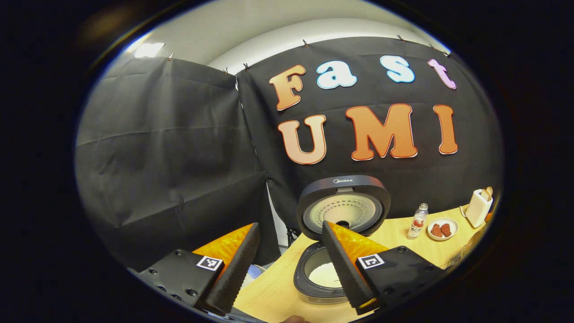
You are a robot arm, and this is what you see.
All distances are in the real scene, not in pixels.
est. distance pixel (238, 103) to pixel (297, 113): 553 millimeters
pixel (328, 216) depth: 352 millimeters
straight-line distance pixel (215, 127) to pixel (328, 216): 830 millimeters
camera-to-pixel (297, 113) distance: 880 millimeters
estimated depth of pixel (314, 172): 916 millimeters
